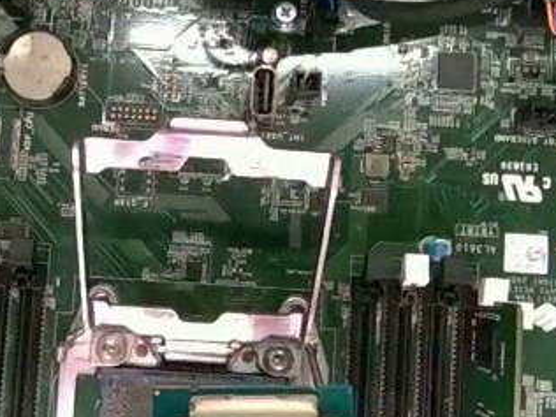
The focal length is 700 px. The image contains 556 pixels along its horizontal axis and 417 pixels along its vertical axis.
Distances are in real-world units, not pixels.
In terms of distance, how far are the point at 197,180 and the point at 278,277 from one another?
36 millimetres

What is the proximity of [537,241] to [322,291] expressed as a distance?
6.5 cm

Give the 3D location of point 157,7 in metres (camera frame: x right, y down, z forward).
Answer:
(-0.036, -0.060, 0.205)

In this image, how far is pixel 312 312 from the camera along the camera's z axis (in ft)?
0.63

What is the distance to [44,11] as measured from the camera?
0.20m

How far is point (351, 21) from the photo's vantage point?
211 millimetres

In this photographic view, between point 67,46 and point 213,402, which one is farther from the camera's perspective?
point 67,46

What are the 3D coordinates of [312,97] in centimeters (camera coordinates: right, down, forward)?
(1.0, -3.2, 20.7)

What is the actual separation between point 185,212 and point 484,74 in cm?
9.8

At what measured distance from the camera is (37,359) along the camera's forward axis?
0.625ft

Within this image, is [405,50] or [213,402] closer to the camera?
[213,402]

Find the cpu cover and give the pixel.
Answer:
(208, 153)

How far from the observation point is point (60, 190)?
0.20 metres

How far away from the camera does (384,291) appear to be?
7.64 inches

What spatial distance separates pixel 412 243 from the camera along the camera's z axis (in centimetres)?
20.7

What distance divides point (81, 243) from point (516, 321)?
0.12m

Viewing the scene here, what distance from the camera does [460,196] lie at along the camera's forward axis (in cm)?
21.0

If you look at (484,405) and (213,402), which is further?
(484,405)
